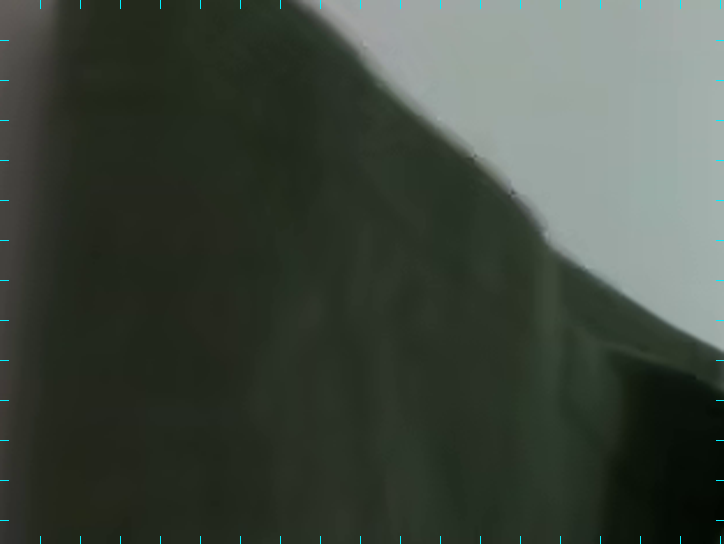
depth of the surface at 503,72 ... 12.0 inches.
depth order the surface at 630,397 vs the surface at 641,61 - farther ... The surface at 641,61.
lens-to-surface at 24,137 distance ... 7.7 inches.
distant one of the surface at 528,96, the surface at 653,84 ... The surface at 653,84.
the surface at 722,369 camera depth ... 14.0 inches.
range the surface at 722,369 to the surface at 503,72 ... 4.1 inches.
